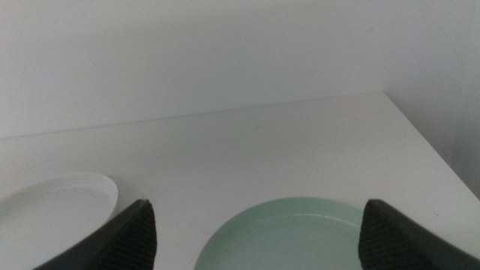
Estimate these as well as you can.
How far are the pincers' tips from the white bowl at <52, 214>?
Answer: 39.7 cm.
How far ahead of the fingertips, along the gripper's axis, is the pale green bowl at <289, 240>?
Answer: 17.8 cm.
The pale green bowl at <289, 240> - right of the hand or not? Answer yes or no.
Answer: Yes.
